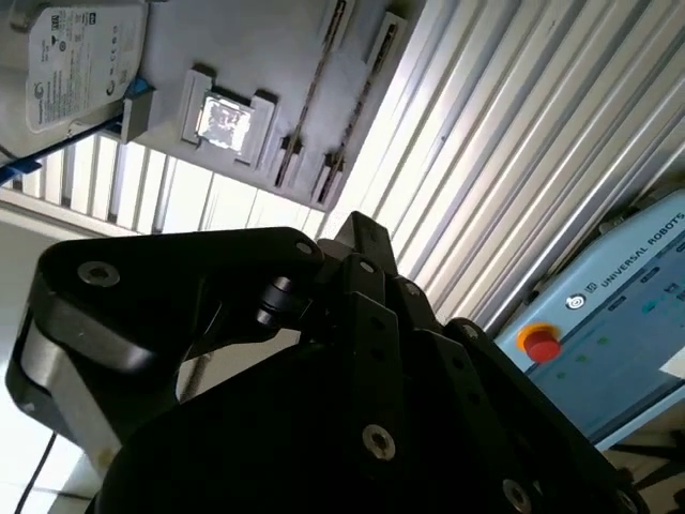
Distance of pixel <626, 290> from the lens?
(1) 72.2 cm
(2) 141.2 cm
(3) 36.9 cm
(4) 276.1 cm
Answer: (3)
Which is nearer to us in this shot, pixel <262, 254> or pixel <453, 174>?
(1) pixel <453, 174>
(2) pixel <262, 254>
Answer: (2)
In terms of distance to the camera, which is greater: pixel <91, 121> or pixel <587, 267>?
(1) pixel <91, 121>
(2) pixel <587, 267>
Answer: (2)
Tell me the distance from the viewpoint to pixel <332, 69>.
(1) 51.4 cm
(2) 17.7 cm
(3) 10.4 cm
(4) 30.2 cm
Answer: (4)
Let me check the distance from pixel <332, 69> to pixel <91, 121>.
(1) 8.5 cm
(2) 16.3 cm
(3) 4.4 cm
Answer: (2)
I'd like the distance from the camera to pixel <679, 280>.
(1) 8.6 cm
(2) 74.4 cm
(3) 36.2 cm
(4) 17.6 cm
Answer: (3)
